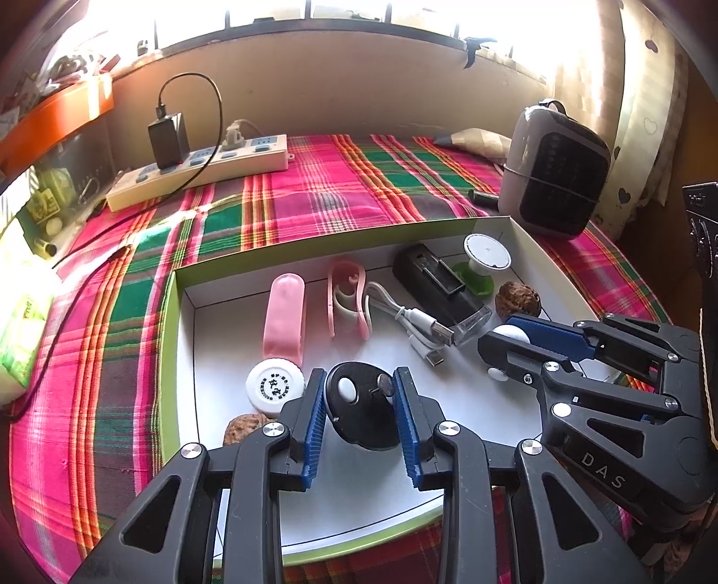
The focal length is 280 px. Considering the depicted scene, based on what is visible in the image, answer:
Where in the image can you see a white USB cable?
[422, 321]

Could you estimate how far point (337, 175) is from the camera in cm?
28.3

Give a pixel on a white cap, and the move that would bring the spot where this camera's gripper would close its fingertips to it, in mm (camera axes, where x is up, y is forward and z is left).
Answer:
(273, 386), offset (0, -20, 36)

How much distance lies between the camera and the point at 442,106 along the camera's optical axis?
42.2 centimetres

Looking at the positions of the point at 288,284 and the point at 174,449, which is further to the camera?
the point at 288,284

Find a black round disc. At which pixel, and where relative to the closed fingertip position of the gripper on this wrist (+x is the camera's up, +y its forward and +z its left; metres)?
[363, 418], offset (-0.009, -0.028, -0.002)

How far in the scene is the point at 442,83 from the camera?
38.3 centimetres

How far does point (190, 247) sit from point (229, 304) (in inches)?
3.26

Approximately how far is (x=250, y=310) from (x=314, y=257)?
0.050 m

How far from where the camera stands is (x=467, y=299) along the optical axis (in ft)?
0.481

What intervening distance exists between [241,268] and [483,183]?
31.8cm

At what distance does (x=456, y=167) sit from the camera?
13.29 inches

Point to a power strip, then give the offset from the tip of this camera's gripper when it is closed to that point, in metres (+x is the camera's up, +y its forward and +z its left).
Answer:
[242, 159], offset (0.200, 0.131, 0.132)

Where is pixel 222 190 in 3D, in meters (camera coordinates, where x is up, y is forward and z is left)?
(0.124, 0.254, 0.147)

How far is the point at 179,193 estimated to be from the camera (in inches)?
10.08

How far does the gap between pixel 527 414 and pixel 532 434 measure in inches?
0.47

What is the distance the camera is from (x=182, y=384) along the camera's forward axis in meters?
0.110

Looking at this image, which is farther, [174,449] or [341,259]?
[341,259]

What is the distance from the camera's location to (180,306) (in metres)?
0.129

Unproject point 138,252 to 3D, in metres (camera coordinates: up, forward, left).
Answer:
(0.048, 0.189, 0.200)

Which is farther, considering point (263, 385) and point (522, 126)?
point (522, 126)
